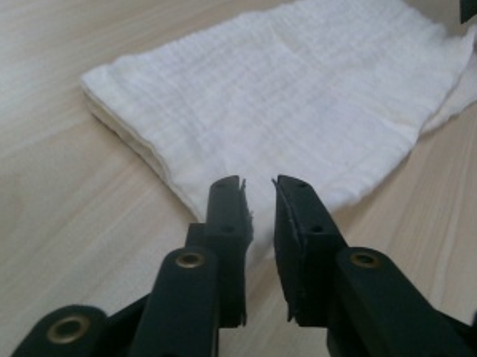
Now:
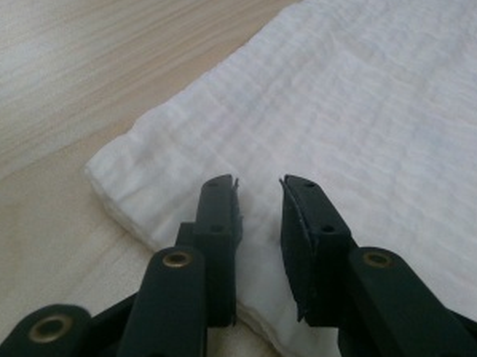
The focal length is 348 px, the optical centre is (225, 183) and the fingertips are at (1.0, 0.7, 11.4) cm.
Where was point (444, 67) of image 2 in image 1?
[354, 69]
